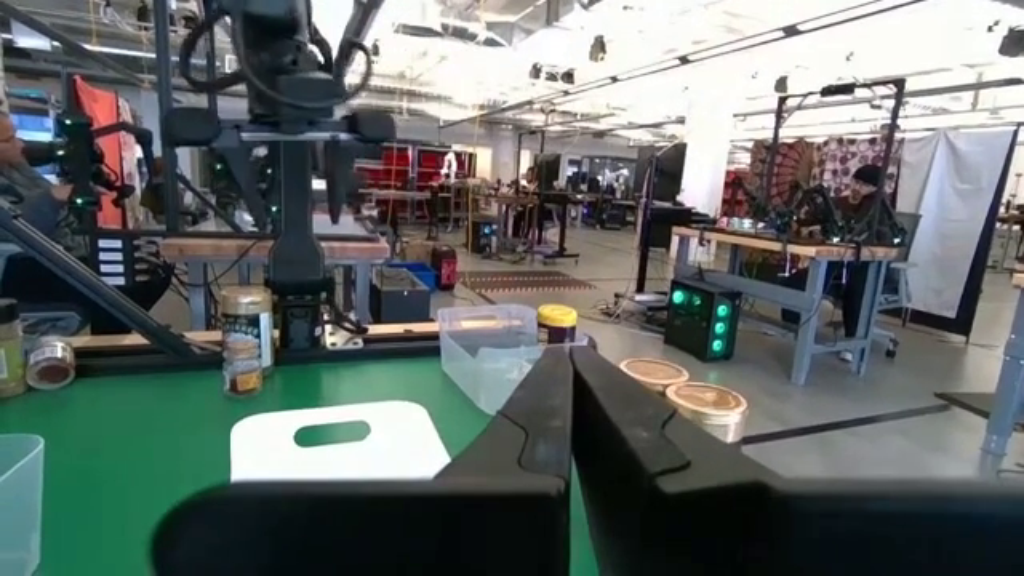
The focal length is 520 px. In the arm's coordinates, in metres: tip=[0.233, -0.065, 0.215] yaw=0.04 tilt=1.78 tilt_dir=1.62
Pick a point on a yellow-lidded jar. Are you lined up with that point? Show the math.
Yellow-lidded jar: at (712, 407)
Spot straight below the gripper: below the picture
Offset right in the picture ≈ 0.145 m
Offset up in the picture ≈ 0.254 m
Picture right, in the arm's axes = (cos(yaw), sin(yaw)) = (cos(0.04), sin(0.04)) = (0.999, 0.040)
Picture up, in the arm's axes = (-sin(yaw), cos(yaw)) = (-0.040, 0.999)
Move = offset right × picture right + offset up × picture up = 0.145 × (0.999, 0.040) + 0.254 × (-0.040, 0.999) = (0.135, 0.260) m
New position = tip + move = (0.233, -0.065) + (0.135, 0.260) = (0.368, 0.195) m
Distance to move = √(0.135² + 0.260²) = 0.293 m
Lined up (within 0.02 m)? 0.293 ≥ 0.02, so no
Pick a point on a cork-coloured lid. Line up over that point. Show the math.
Cork-coloured lid: at (660, 375)
Spot straight below the gripper: below the picture
Offset right in the picture ≈ 0.125 m
Offset up in the picture ≈ 0.316 m
Picture right, in the arm's axes = (cos(yaw), sin(yaw)) = (cos(0.04), sin(0.04)) = (0.999, 0.040)
Picture up, in the arm's axes = (-sin(yaw), cos(yaw)) = (-0.040, 0.999)
Move = offset right × picture right + offset up × picture up = 0.125 × (0.999, 0.040) + 0.316 × (-0.040, 0.999) = (0.112, 0.321) m
New position = tip + move = (0.233, -0.065) + (0.112, 0.321) = (0.345, 0.256) m
Distance to move = √(0.112² + 0.321²) = 0.340 m
Lined up to begin with (within 0.02 m)? 0.340 ≥ 0.02, so no
